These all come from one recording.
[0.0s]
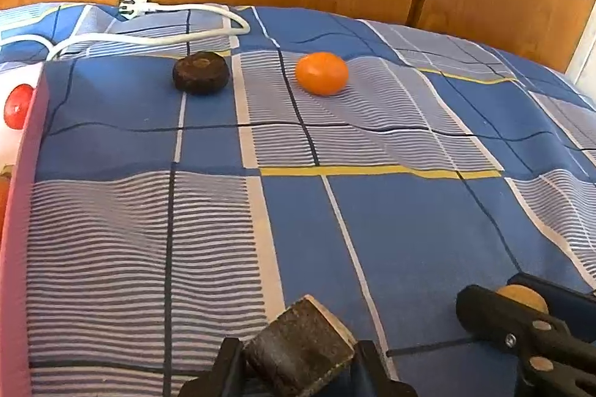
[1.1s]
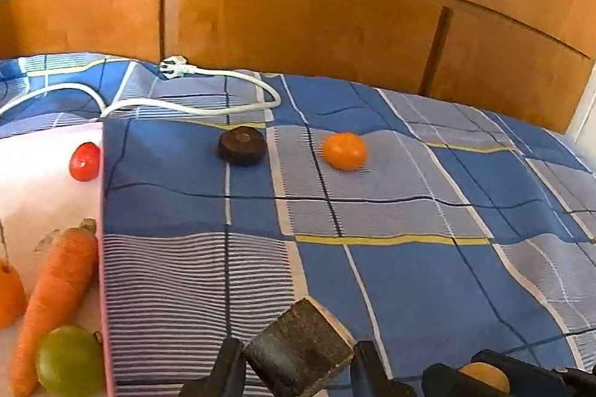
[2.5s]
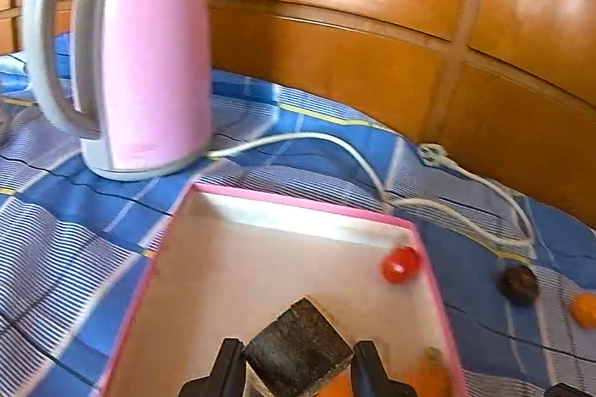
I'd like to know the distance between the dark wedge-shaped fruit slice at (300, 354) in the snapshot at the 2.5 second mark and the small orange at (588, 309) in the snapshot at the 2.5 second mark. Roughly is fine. 33 centimeters
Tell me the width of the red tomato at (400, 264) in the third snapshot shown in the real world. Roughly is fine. 3 centimeters
